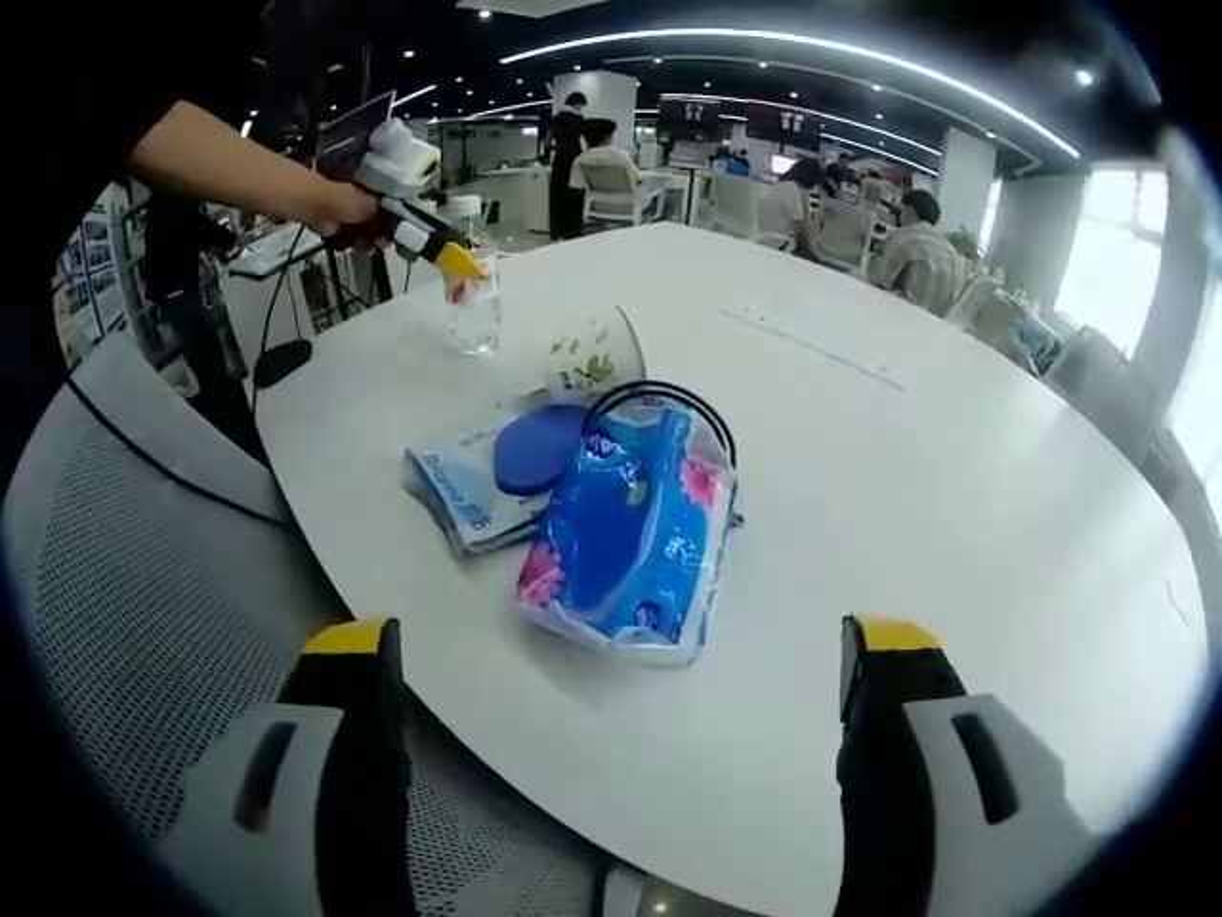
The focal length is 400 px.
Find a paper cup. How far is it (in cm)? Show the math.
Location: (596, 358)
Edges: (544, 378), (636, 340)
Span in the image = √((636 - 544)² + (378 - 340)²) = 100 px
Actual span ≈ 7.8 cm
Distance = focal length · actual span / span in the image = 400 · 7.8 / 100 = 31.2 cm
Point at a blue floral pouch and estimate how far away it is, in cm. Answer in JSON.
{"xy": [621, 568], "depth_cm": 19.6}
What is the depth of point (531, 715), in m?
0.172
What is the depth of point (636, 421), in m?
0.257
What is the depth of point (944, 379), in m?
0.495
